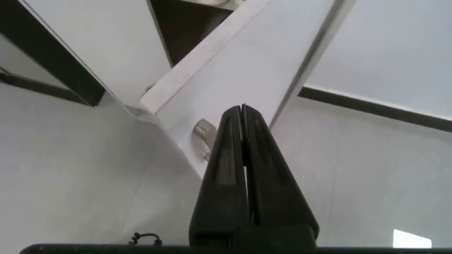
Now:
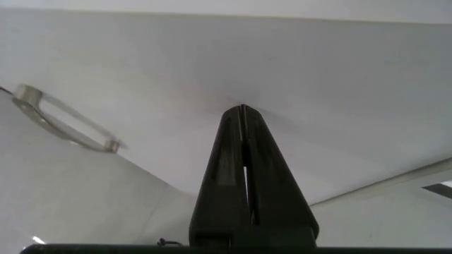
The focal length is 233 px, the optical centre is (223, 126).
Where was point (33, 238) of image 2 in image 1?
[33, 204]
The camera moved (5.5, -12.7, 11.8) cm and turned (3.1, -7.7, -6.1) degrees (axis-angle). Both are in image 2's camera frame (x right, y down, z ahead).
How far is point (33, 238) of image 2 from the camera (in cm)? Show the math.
Same point in image 1: (33, 204)
Lens distortion: small
With the camera's turn undone = (33, 204) rotated by (-3.1, 7.7, 6.1) degrees = (71, 193)
Shift in y = 193 − 238 = -45 px
Pixels from centre = 193 − 126 = 67 px
Depth = (focal length × move down − pixels from centre × move ahead) / shift = (233 × (-12.7) − 67 × 11.8) / (-45) = (-2959.1 − 790.6) / (-45) = -3749.7 / (-45) = 83.3 cm
